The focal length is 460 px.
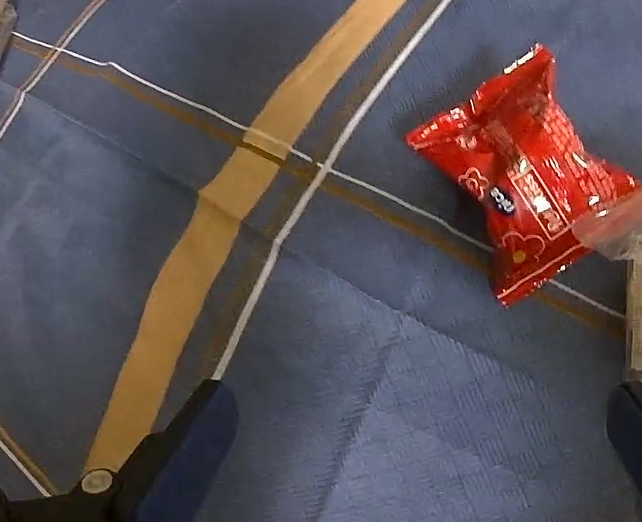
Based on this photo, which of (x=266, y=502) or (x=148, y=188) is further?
(x=148, y=188)

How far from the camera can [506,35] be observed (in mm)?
248

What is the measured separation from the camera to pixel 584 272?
0.20 m

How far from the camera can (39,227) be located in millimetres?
250

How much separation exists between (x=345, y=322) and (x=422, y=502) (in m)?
0.09

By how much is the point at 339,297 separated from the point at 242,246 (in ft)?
0.18

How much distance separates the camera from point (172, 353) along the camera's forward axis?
0.717 ft

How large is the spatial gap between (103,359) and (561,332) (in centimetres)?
23.4

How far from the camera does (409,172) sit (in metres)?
0.23

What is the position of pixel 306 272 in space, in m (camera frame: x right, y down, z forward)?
(-0.007, 0.006, 0.218)

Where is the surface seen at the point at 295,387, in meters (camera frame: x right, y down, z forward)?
(-0.013, 0.057, 0.203)

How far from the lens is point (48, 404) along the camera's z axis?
0.22 metres

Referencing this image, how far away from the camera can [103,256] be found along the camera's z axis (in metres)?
0.24

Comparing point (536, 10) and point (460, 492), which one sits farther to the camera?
point (536, 10)

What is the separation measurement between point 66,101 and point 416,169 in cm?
24.9

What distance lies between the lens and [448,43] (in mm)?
252

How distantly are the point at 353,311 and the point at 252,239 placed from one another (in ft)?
0.21

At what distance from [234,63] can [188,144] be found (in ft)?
0.20

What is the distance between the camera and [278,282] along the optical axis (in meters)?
0.22

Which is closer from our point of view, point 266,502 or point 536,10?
point 266,502

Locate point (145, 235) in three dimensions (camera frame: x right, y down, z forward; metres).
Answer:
(-0.098, -0.013, 0.240)
